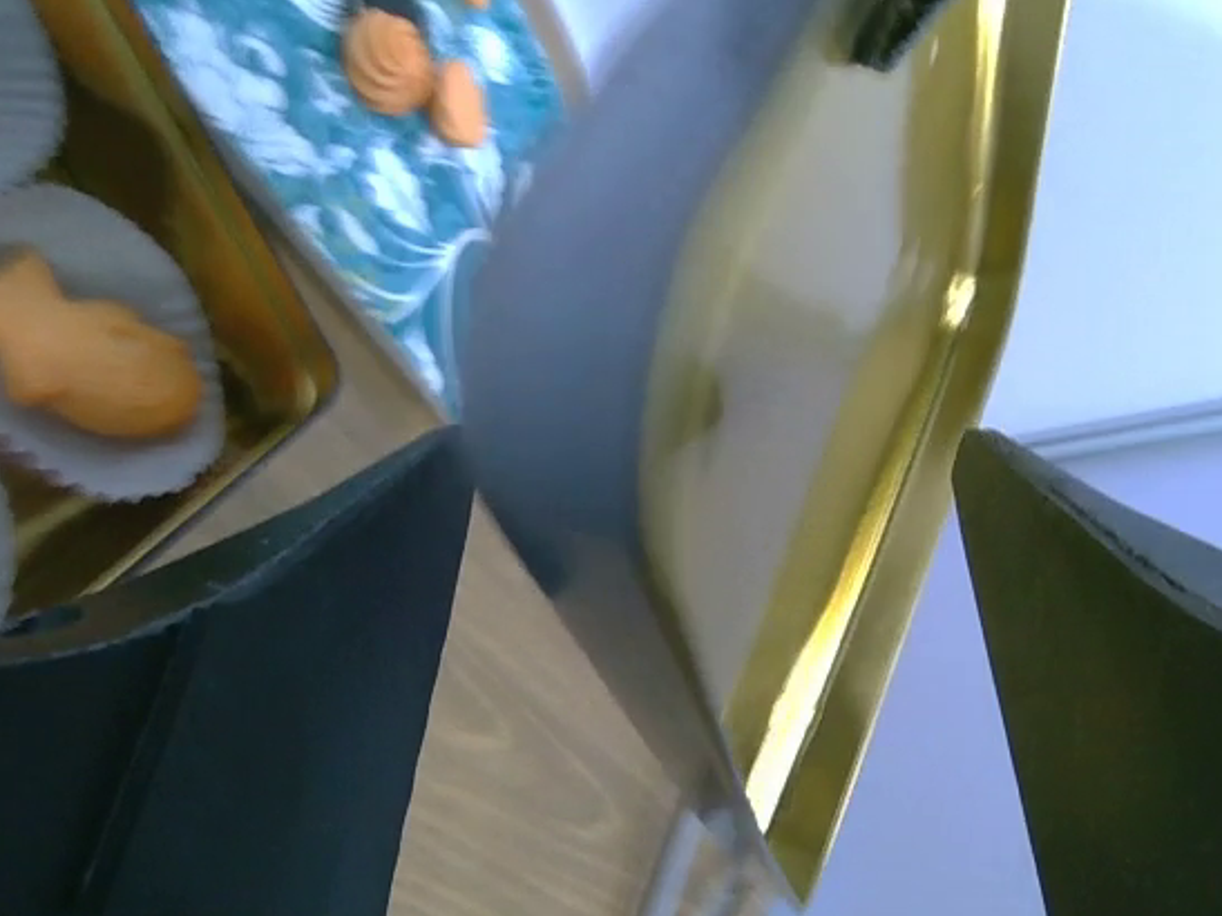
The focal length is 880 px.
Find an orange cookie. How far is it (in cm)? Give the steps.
Location: (88, 363)
Edges: (51, 410), (115, 304)
Size in the image = √((115 − 51)² + (410 − 304)²) = 124 px
True size ≈ 3.2 cm
Distance from the camera = focal length × true size / size in the image = 880 × 3.2 / 124 = 22.7 cm
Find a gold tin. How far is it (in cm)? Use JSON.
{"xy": [139, 150], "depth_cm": 22.7}
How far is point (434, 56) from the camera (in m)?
0.413
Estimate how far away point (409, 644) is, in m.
0.119
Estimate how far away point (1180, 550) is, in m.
0.097
